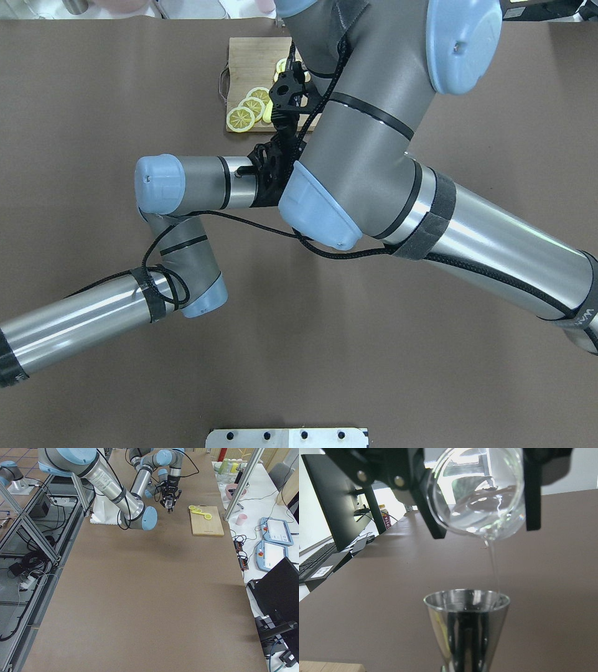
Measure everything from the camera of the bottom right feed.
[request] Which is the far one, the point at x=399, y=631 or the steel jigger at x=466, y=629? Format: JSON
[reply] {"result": "point at x=399, y=631"}
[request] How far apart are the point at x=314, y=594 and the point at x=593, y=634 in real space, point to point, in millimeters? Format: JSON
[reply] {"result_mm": 634}
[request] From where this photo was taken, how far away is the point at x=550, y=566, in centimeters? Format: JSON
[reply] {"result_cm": 51.0}
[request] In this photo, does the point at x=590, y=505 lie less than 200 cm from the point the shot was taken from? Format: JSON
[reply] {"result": true}
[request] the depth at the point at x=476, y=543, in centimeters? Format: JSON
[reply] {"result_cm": 69.8}
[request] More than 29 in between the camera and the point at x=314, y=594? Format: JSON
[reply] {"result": false}
